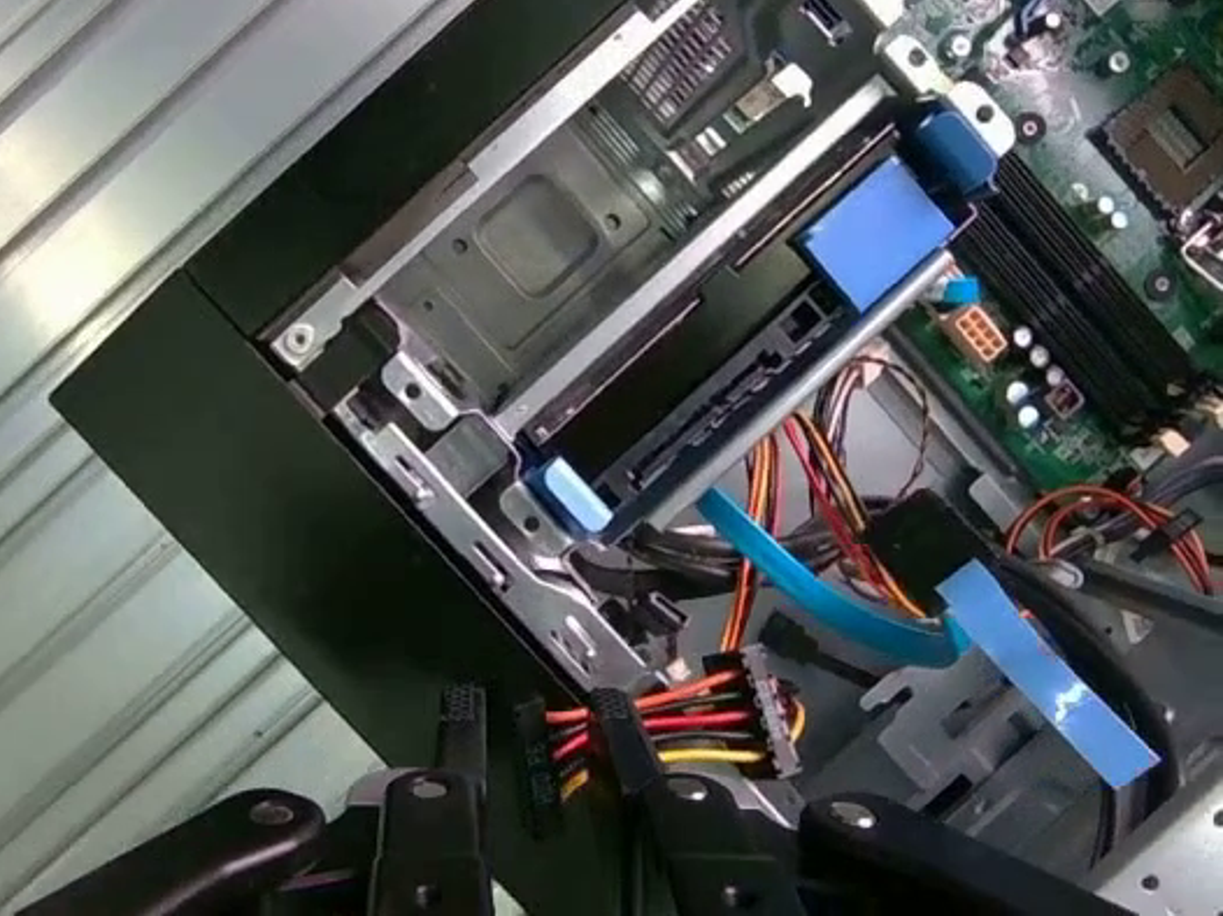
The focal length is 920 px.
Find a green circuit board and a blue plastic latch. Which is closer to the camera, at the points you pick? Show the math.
Green circuit board: at (1138, 8), depth ≈ 32.7 cm
Blue plastic latch: at (559, 484), depth ≈ 18.1 cm
Depths: 18.1 < 32.7
Closer to the camera: blue plastic latch
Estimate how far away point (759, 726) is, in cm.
17.3
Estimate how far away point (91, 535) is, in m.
0.345
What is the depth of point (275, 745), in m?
0.347
